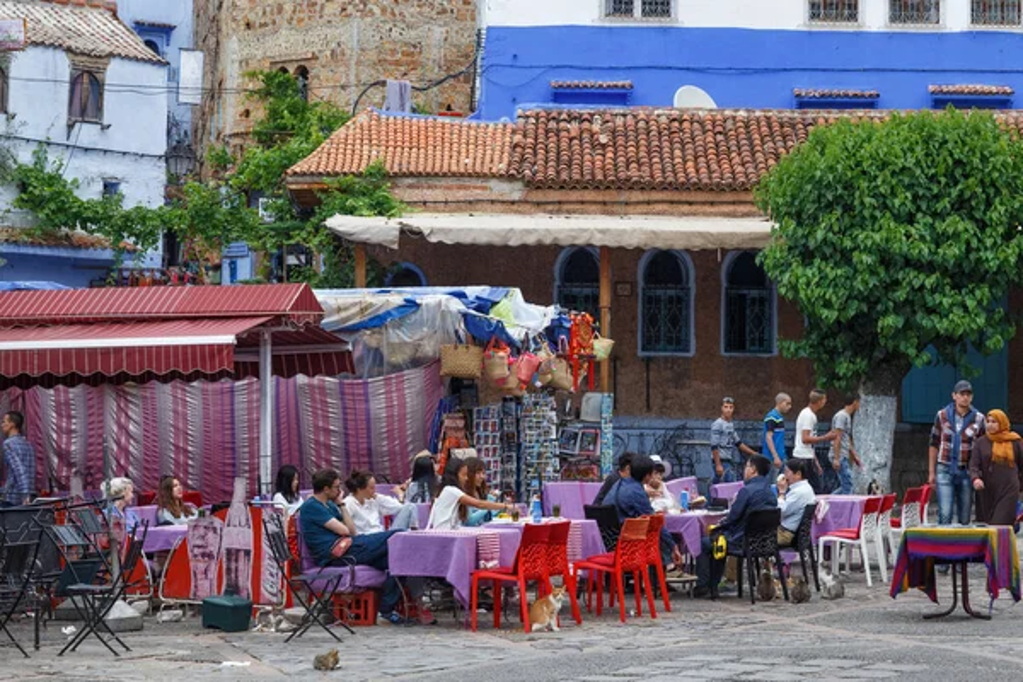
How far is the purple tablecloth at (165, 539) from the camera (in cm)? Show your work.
Opposite edges: (146, 536), (185, 536)
Actual size ≈ 30.6 cm
Size in the image = 185 − 146 = 39 px
Focal length ≈ 2070 px
Depth = focal length × actual size ÷ size in the image = 2070 × 30.6 ÷ 39 = 1624.2 cm
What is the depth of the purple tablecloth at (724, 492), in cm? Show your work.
Opposite edges: (709, 490), (743, 486)
Actual size ≈ 34.7 cm
Size in the image = √((743 − 709)² + (490 − 486)²) = 34 px
Depth = focal length × actual size ÷ size in the image = 2070 × 34.7 ÷ 34 = 2112.6 cm
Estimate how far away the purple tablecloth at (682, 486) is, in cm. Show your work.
Opposite edges: (666, 486), (697, 483)
Actual size ≈ 30.9 cm
Size in the image = √((697 − 666)² + (486 − 483)²) = 31 px
Depth = focal length × actual size ÷ size in the image = 2070 × 30.9 ÷ 31 = 2063.3 cm
